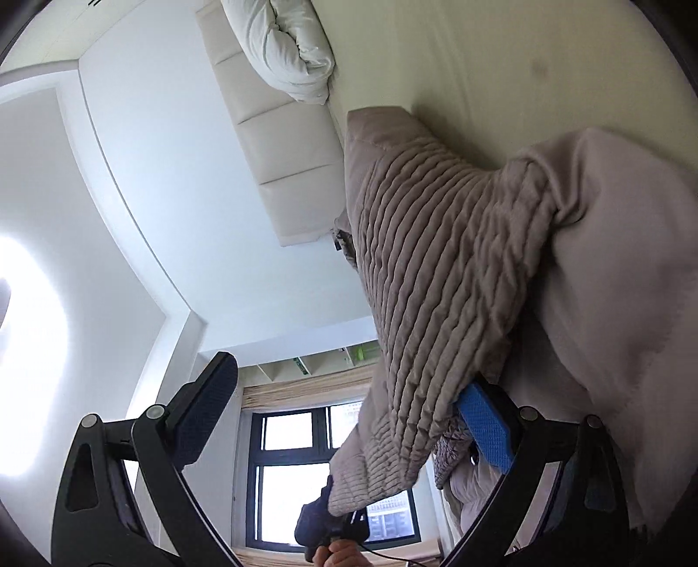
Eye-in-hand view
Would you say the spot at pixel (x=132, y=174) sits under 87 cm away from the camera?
no
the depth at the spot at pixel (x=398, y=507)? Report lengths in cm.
Approximately 171.6 cm.
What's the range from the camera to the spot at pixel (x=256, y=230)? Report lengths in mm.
Roughly 2069 mm from the viewpoint.
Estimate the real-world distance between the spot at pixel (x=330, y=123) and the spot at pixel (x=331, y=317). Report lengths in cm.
Straight line: 154.8 cm.
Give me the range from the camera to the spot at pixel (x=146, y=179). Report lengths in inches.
65.5 in or so.
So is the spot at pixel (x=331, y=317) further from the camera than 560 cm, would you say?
no
